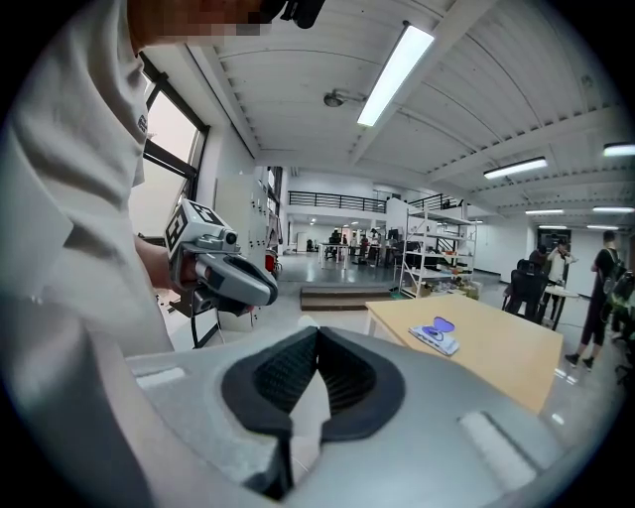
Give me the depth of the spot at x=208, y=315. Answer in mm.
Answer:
1468 mm
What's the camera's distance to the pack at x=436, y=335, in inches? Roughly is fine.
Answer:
20 in
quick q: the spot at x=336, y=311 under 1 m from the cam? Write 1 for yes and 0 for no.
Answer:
0
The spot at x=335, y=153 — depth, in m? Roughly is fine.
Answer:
2.74 m
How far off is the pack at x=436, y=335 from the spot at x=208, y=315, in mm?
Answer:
2097 mm
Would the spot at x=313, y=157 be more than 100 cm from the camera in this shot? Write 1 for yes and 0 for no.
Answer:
1
